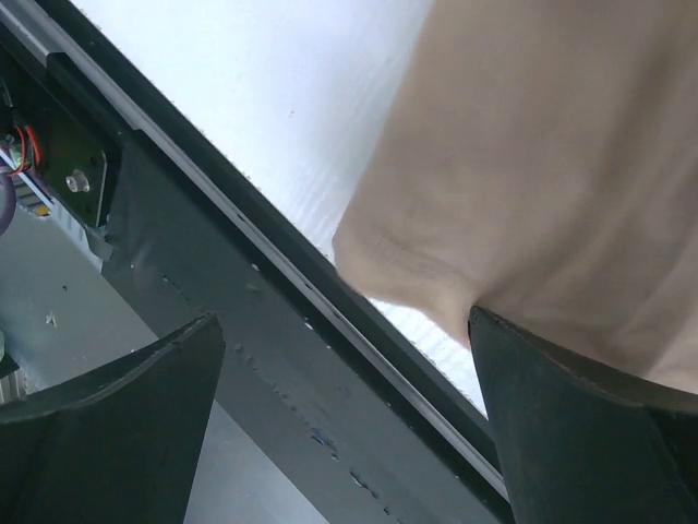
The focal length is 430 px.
In a swap of the black rail at (273, 328) and the tan hem at (567, 142), is the tan hem at (567, 142)'s trip across the image toward the right or left?
=> left
If someone who confuses left with right were asked to point at the object on the right here, which would they point at, the tan hem at (567, 142) or the black rail at (273, 328)?
=> the black rail
Suppose the image is mirrored top-to-bottom; is the black rail at (273, 328) then positioned higher in it than the tan hem at (567, 142)?
=> yes
If a lamp at the camera lit two equally pale objects, which would get less light, the tan hem at (567, 142) or the black rail at (273, 328)?
=> the black rail
